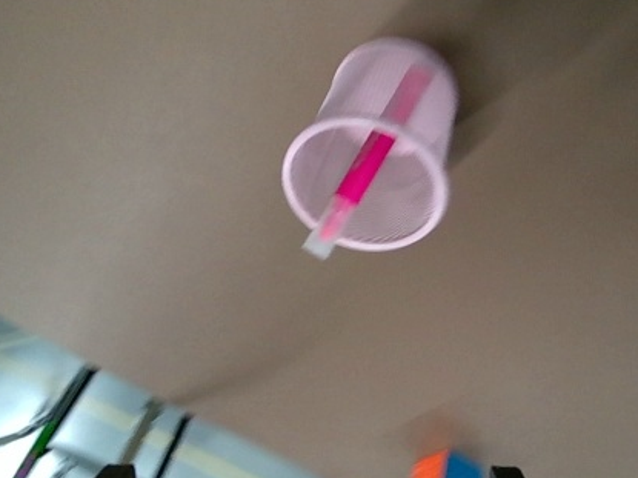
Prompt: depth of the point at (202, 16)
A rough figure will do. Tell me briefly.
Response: Relative to the camera, the point at (202, 16) sits at a depth of 15 in.

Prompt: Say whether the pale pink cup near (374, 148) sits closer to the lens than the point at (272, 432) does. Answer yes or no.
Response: Yes.

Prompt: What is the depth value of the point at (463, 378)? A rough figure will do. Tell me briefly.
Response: In this image, the depth of the point at (463, 378) is roughly 23 in.

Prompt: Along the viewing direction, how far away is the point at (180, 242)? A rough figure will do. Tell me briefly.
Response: The point at (180, 242) is at a depth of 21 in.

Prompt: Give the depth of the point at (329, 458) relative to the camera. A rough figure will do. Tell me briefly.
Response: The depth of the point at (329, 458) is 30 in.

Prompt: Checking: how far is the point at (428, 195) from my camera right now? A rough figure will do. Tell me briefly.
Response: In this image, the depth of the point at (428, 195) is roughly 14 in.

